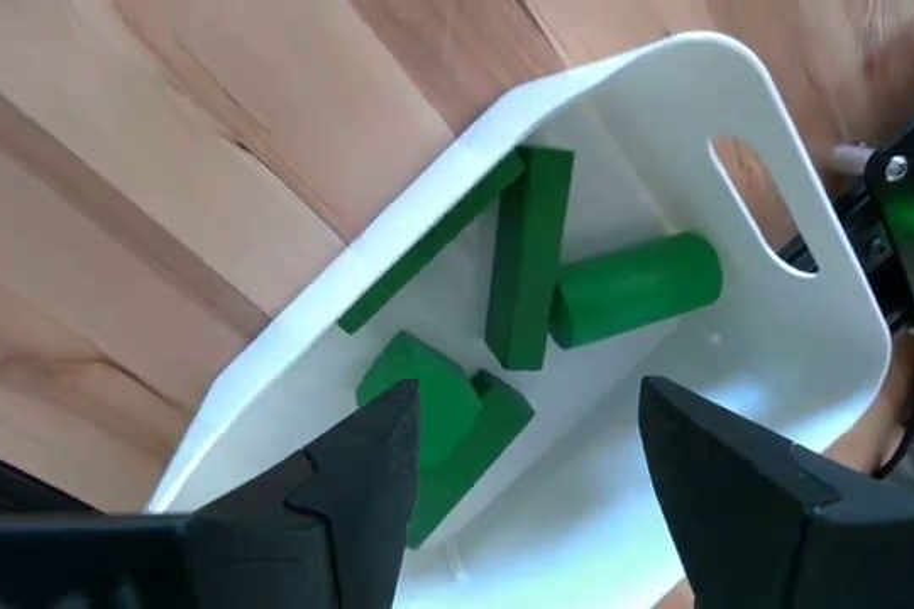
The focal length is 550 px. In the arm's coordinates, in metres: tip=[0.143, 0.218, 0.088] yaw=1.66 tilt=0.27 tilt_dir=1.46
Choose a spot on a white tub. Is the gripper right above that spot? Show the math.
White tub: pixel (745, 126)
Going straight down, the gripper lands at: (444, 253)
Error right in the picture: about 0.064 m
Error up in the picture: about 0.047 m
Picture right, in the arm's axes = (cos(yaw), sin(yaw)) = (cos(1.66), sin(1.66)) = (-0.089, 0.996)
Picture up, in the arm's axes = (-sin(yaw), cos(yaw)) = (-0.996, -0.089)
Move = error right * picture right + error up * picture up = 0.064 * (-0.089, 0.996) + 0.047 * (-0.996, -0.089) = (-0.053, 0.060) m
Target = tip + move = (0.143, 0.218) + (-0.053, 0.060) = (0.090, 0.278) m
Distance to move = sqrt((-0.053)^2 + 0.060^2) = 0.080 m
Lined up (within 0.02 m)? 0.080 >= 0.02, so no
